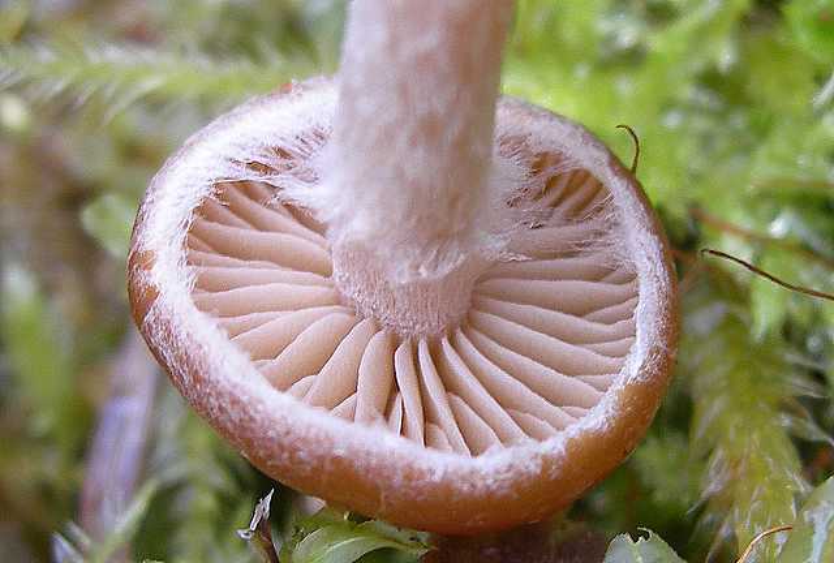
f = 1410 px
The distance from the camera to the mushroom underside is 0.064 metres.
From the lens, the mushroom cap @ (437, 391) is about 0.063 metres away.
Point (403, 149) has a depth from the camera of 0.058 metres.
The camera is separated from point (714, 154) by 0.085 metres.
